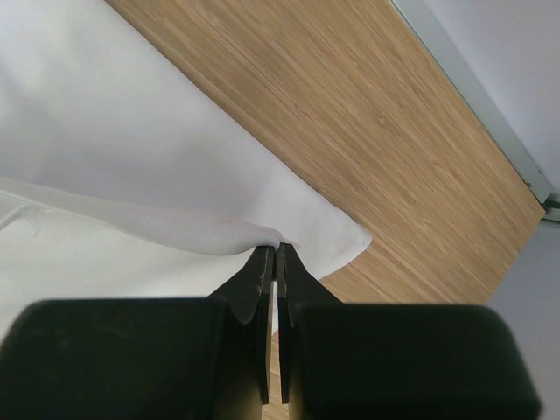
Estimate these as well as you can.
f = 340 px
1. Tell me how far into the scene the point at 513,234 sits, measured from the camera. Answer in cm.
That's 35.4 cm.
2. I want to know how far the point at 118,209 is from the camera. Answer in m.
Depth: 0.197 m.
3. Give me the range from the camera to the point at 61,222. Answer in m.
About 0.199 m from the camera.
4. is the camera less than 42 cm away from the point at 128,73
Yes.
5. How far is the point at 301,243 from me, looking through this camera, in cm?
It's about 25.6 cm away.
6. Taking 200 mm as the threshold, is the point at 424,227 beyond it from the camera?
Yes.
